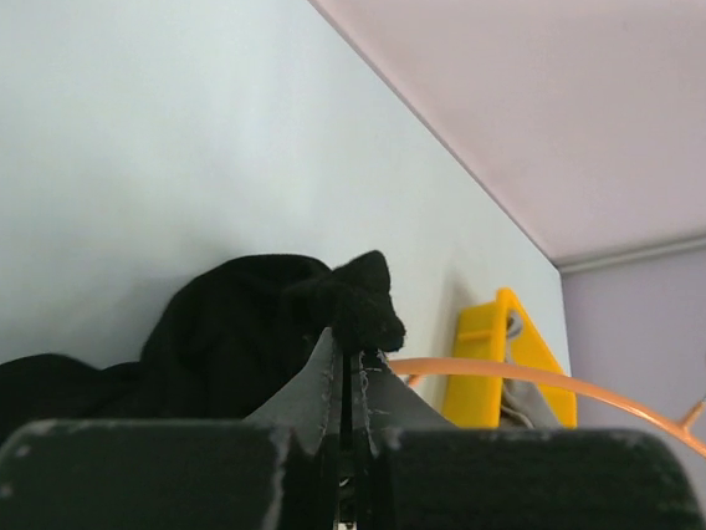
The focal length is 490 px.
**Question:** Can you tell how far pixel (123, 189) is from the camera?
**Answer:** about 10.5 inches

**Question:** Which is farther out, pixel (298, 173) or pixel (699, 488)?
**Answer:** pixel (699, 488)

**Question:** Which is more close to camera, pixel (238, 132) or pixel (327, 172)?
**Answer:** pixel (238, 132)

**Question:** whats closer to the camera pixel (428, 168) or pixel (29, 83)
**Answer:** pixel (29, 83)

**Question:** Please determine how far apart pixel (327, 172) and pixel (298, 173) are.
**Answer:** about 1.6 inches

